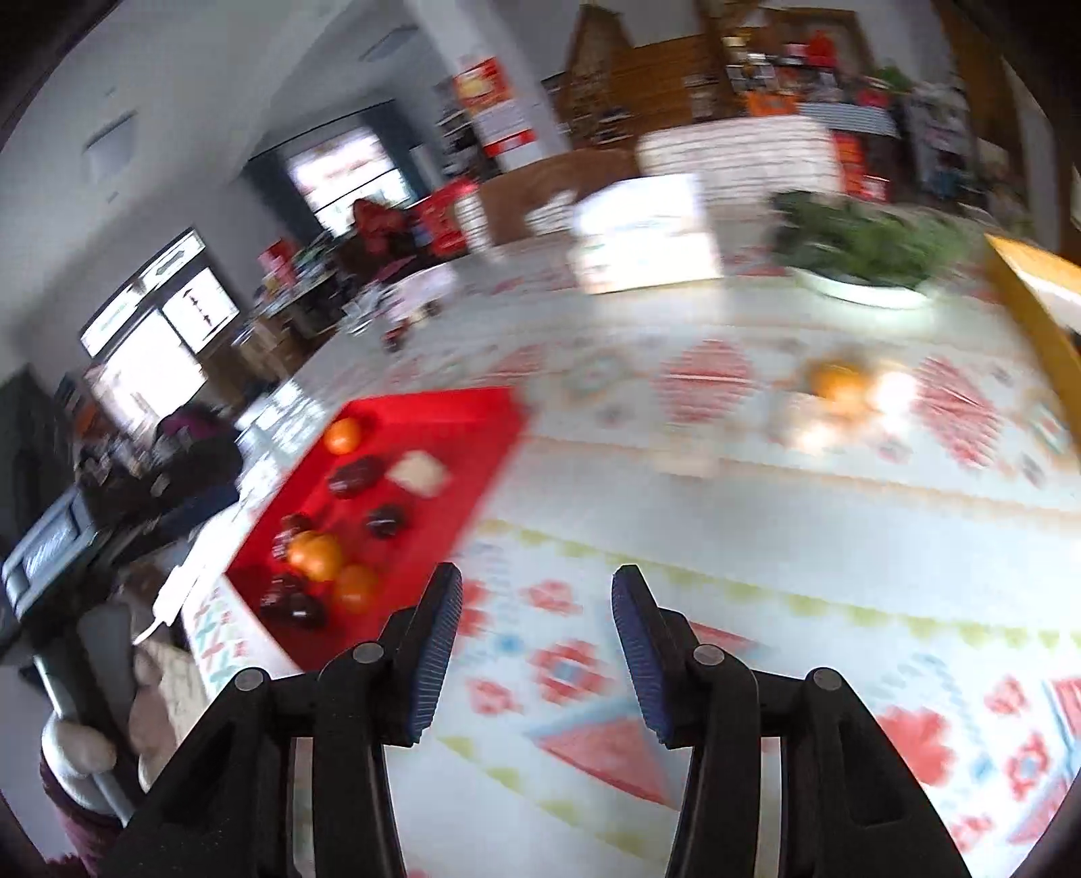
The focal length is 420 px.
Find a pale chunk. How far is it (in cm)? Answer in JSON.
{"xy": [419, 471], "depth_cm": 27.8}
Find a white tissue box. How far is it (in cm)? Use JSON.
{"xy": [644, 233], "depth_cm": 34.9}
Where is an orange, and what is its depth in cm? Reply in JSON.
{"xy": [838, 381], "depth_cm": 18.3}
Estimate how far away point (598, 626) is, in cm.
18.6
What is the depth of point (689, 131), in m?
0.59
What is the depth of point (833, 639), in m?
0.13
